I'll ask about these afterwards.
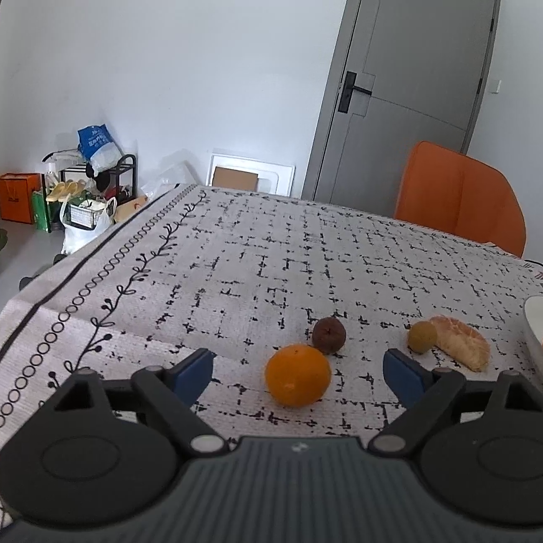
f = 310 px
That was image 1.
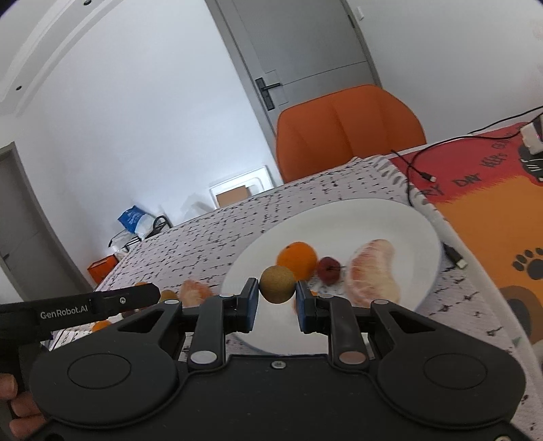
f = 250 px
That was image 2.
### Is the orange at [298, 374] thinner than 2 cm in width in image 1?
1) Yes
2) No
2

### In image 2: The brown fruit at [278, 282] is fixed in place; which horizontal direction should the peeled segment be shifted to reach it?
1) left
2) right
1

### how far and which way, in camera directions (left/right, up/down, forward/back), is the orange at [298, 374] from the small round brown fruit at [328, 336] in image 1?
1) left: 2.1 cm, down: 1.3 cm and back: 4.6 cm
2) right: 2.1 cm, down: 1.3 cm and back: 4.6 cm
1

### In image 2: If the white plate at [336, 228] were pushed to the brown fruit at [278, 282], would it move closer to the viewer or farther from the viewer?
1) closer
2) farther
1

